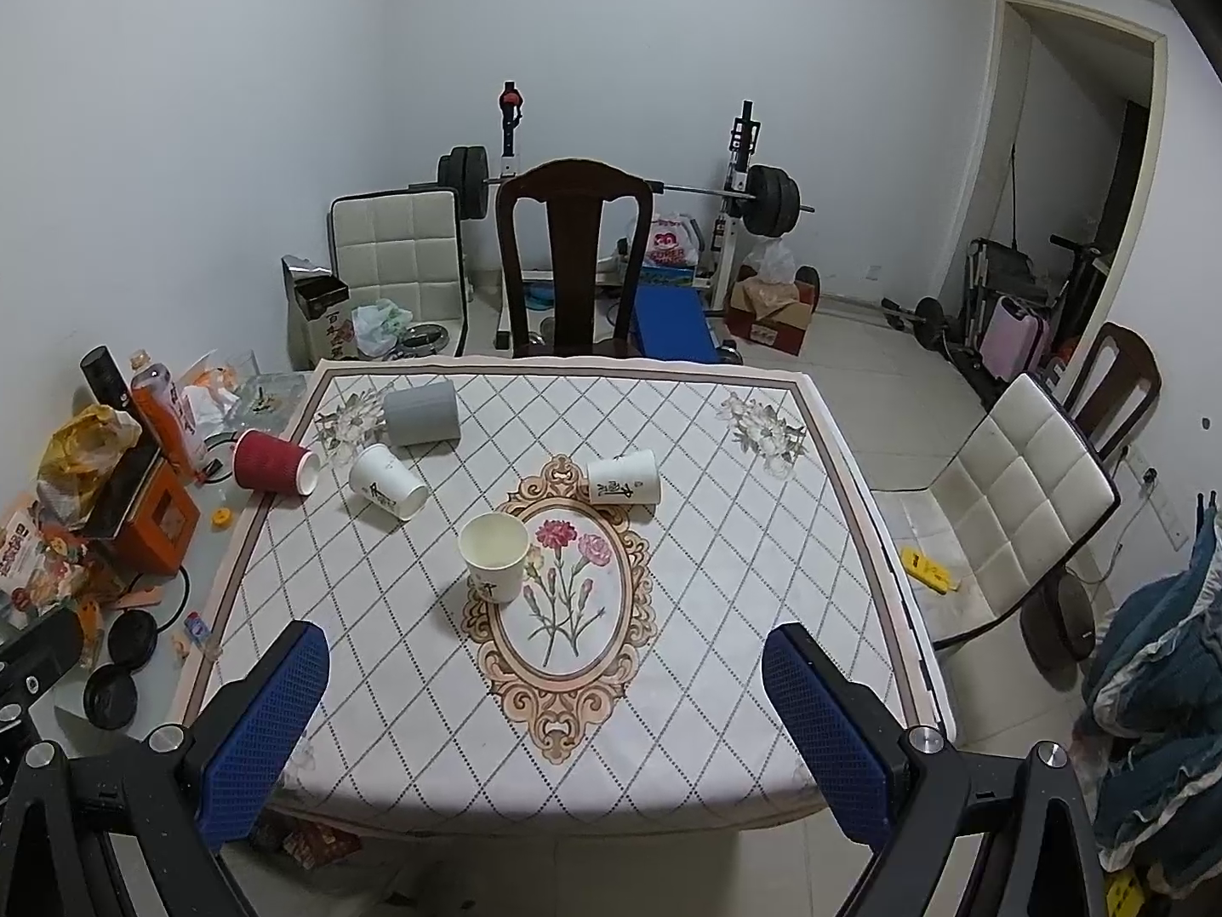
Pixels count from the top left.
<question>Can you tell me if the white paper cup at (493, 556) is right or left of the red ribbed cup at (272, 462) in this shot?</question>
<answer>Right</answer>
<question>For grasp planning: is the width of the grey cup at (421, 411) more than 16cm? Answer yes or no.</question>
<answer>No</answer>
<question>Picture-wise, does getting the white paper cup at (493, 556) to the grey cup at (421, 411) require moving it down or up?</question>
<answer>Up</answer>
